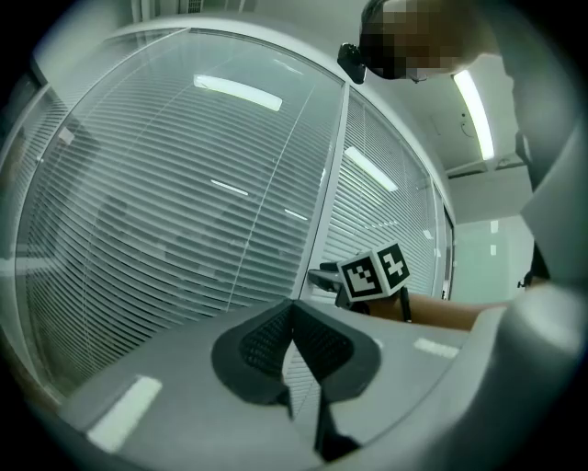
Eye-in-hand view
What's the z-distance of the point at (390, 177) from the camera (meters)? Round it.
0.59
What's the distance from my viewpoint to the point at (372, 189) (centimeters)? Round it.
51
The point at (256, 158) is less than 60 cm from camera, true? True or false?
True
